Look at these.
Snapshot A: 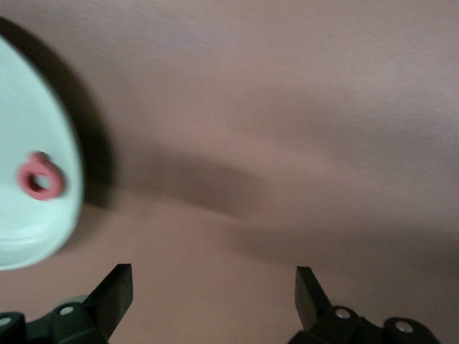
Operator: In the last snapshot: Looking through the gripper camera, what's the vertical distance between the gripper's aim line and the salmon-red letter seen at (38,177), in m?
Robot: 0.056 up
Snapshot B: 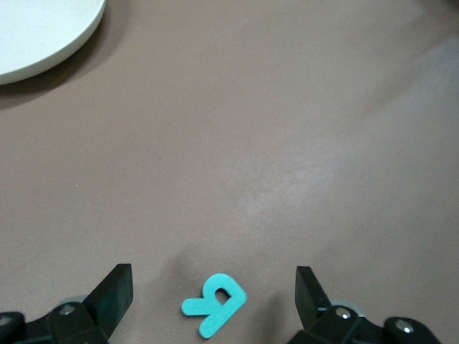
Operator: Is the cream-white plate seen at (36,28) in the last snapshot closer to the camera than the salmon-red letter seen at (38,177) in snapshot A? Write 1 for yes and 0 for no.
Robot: 0
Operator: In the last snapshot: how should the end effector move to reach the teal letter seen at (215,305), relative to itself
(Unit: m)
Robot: 0.001 right, 0.013 down, 0.005 back
